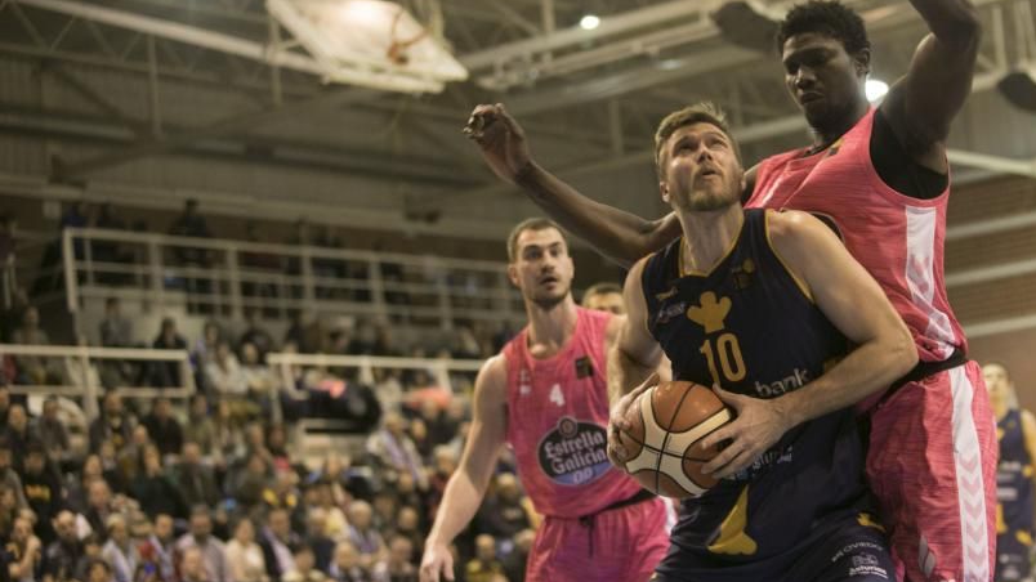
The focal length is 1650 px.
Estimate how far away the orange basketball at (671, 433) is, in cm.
423.8
